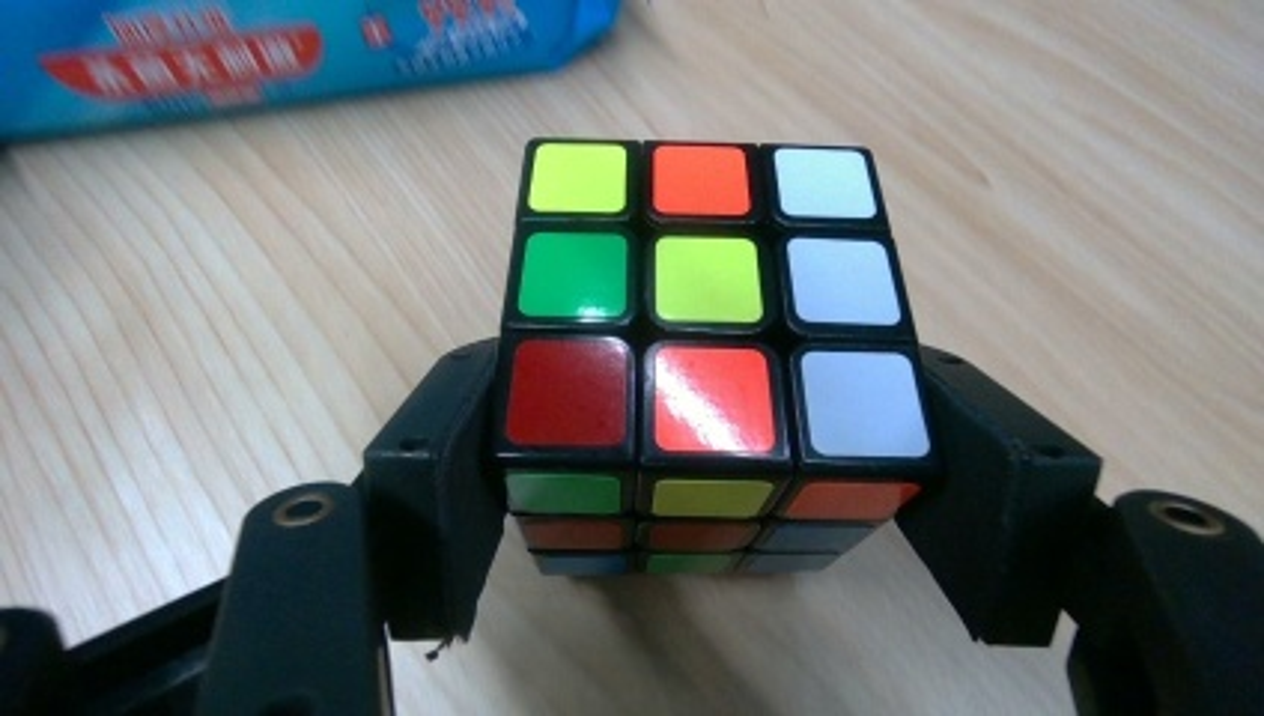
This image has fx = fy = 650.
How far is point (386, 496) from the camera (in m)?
0.062
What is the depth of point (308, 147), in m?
0.178
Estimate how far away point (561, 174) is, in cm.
8.4
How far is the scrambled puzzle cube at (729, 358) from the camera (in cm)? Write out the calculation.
True size ≈ 4.7 cm
Endpoints: (502, 358), (916, 358)
Size in the image = 916 - 502 = 414 px
Distance = focal length · true size / size in the image = 650 · 4.7 / 414 = 7.4 cm
